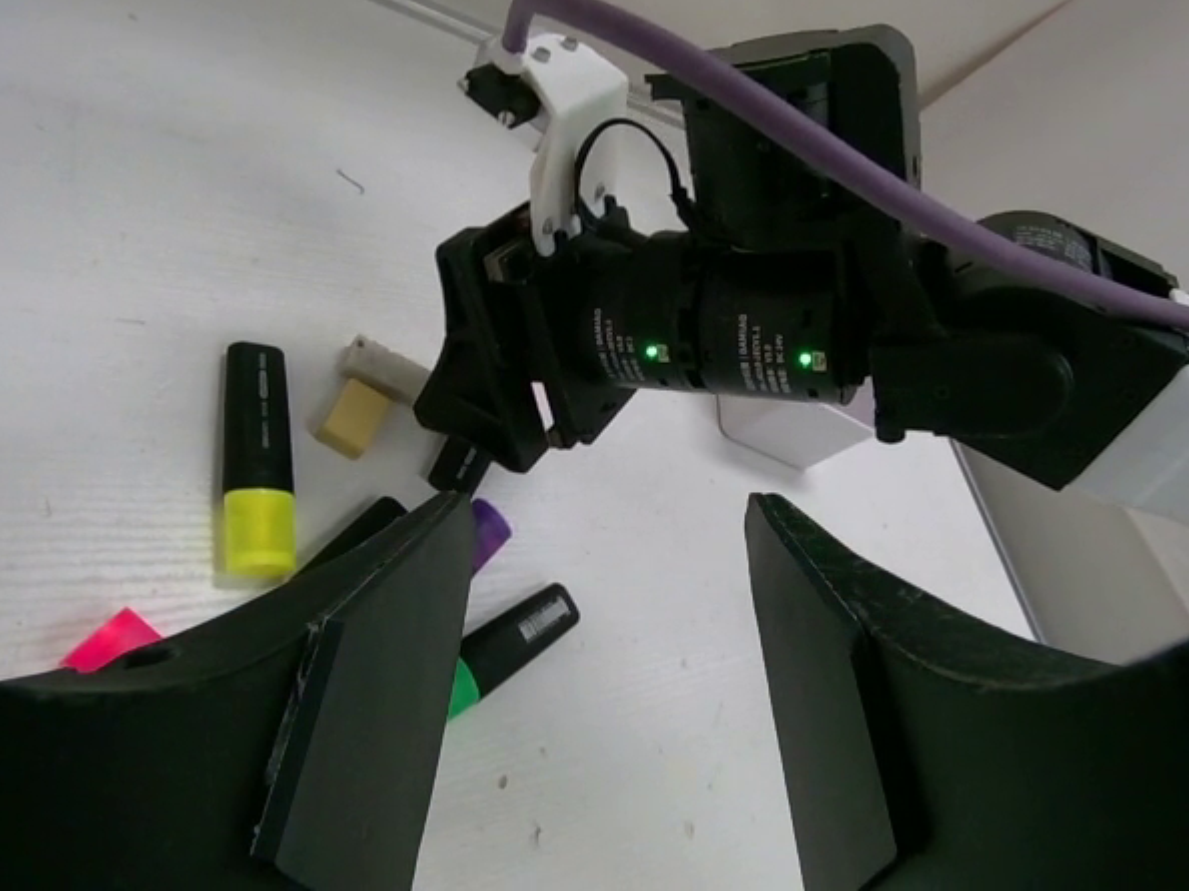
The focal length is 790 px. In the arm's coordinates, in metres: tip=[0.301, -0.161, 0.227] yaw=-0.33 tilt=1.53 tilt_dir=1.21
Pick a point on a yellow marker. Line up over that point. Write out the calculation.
Yellow marker: pixel (257, 399)
Going straight down, the gripper lands at: (263, 743)
Error right in the picture ≈ -0.042 m
Error up in the picture ≈ 0.129 m
Picture right, in the arm's axes = (cos(yaw), sin(yaw)) = (cos(-0.33), sin(-0.33)) = (0.946, -0.324)
Picture up, in the arm's axes = (-sin(yaw), cos(yaw)) = (0.324, 0.946)
Move = error right × picture right + error up × picture up = -0.042 × (0.946, -0.324) + 0.129 × (0.324, 0.946) = (0.002, 0.136) m
Goal = tip + move = (0.301, -0.161) + (0.002, 0.136) = (0.303, -0.025) m
Length of the move = √(0.002² + 0.136²) = 0.136 m
Already lined up (within 0.02 m)? 0.136 ≥ 0.02, so no
